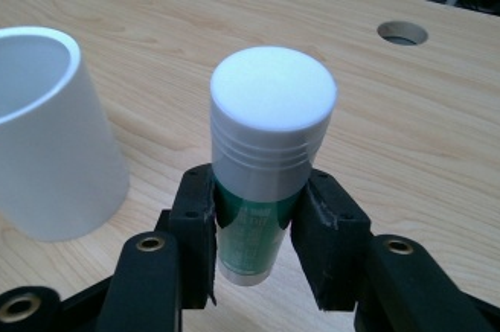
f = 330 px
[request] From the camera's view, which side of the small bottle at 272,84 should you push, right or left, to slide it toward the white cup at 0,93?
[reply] right
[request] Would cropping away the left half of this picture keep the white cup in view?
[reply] no
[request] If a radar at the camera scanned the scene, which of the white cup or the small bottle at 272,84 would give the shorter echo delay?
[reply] the small bottle
